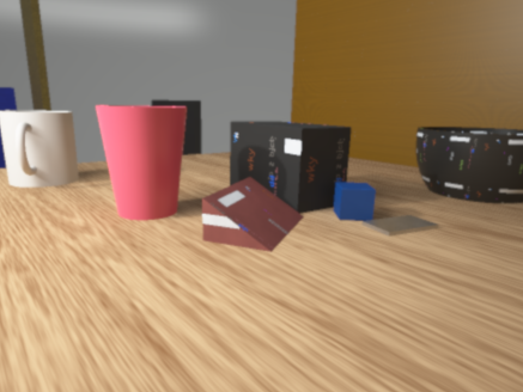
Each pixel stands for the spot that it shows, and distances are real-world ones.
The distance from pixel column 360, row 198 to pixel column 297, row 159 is 7.3 centimeters.
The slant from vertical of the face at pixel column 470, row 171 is 15°.
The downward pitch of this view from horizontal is 13°.
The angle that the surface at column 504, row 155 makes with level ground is 84°.
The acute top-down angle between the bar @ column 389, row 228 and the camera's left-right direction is 27°.
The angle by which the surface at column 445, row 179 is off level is 66°.
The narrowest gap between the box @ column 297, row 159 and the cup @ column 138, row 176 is 8.7 centimeters.
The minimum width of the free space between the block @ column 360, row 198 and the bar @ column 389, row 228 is 0.5 centimeters.
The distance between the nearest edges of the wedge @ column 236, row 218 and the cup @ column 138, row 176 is 5.7 centimeters.
